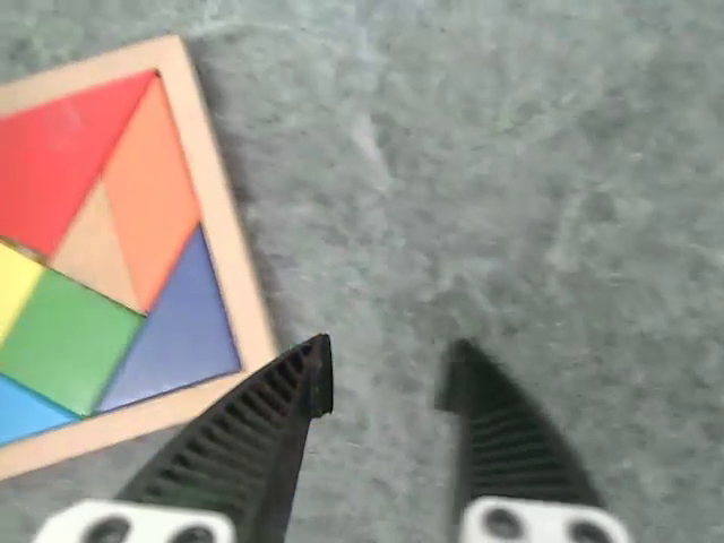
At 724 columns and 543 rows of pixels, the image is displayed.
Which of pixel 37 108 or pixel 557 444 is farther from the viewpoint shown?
pixel 37 108

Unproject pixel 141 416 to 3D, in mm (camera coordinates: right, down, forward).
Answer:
(-72, 45, 160)

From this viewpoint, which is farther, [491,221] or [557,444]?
[491,221]

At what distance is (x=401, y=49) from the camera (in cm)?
17.2

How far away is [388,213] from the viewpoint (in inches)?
6.69

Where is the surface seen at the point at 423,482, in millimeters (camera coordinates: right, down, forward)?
(16, 69, 167)

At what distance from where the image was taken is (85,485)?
16.7 cm

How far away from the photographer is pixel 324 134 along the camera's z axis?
6.74 inches

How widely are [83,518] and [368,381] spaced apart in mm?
105

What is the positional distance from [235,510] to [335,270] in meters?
0.100

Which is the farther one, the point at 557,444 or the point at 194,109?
the point at 194,109

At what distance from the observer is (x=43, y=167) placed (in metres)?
0.162

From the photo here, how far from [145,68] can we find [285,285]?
0.273ft

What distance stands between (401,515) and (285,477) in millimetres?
88

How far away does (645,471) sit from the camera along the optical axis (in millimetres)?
167

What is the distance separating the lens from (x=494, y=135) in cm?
17.1

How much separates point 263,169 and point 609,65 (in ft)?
0.396

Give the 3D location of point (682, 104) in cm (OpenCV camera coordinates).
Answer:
(10.3, -5.6, 17.1)

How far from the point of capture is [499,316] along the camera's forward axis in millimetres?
169

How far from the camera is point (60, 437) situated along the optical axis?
0.522 ft
